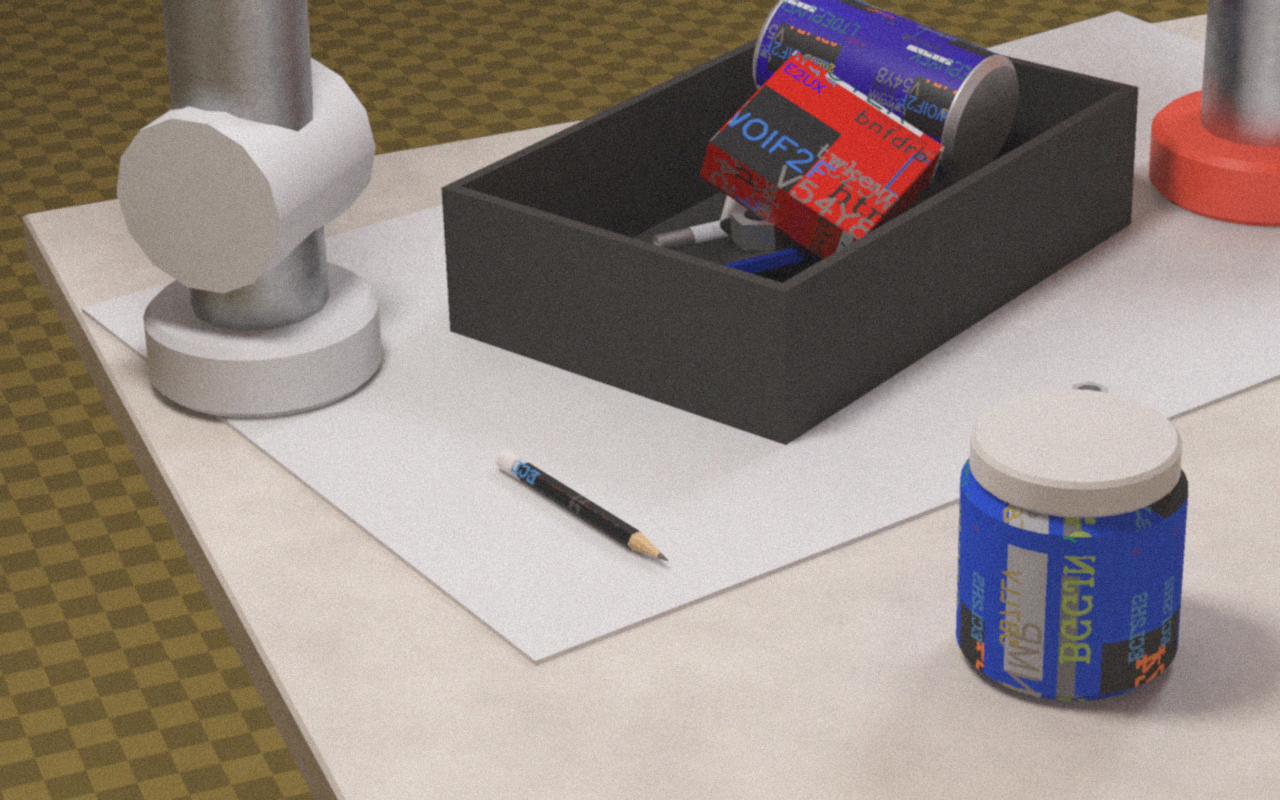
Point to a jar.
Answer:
[1071, 544]

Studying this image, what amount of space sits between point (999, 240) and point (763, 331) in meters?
0.174

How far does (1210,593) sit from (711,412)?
252 mm

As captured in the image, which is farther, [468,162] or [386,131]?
[386,131]

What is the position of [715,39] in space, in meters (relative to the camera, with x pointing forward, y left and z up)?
(3.960, -0.102, 0.487)

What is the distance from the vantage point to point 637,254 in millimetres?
1313

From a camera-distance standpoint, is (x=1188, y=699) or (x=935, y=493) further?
(x=935, y=493)

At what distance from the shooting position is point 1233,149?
4.919ft

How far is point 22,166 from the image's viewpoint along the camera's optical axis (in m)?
3.618

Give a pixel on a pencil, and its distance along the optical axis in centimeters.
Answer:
(576, 503), 124.1 centimeters

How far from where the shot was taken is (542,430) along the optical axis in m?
1.317

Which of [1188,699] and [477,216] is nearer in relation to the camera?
[1188,699]

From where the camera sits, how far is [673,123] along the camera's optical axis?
1499mm

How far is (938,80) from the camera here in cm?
142.5

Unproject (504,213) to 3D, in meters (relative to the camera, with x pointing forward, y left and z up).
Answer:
(1.357, 0.063, 0.086)

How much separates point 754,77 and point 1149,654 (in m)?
0.478

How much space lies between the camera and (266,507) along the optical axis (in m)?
1.265

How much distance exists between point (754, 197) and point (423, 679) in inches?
13.24

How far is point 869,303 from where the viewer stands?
1.322 m
